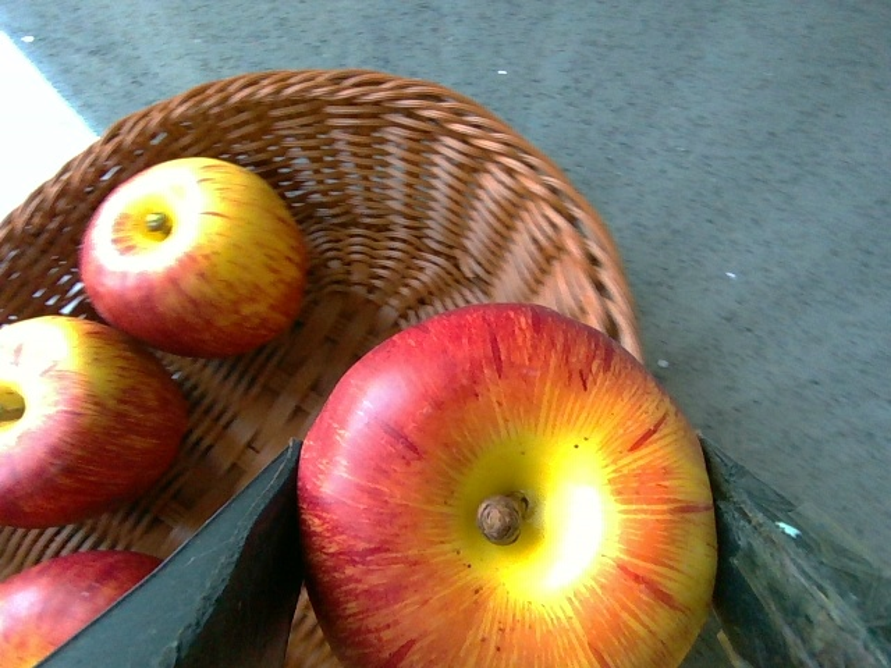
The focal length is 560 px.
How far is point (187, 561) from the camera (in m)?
0.068
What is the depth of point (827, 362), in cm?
25.5
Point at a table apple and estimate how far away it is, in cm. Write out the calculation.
Position in the image: (506, 494)
Opposite edges: (298, 485), (707, 485)
Size in the image = 707 - 298 = 409 px
Physical size ≈ 6.0 cm
Distance = focal length · physical size / size in the image = 560 · 6.0 / 409 = 8.2 cm
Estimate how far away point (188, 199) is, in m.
0.183
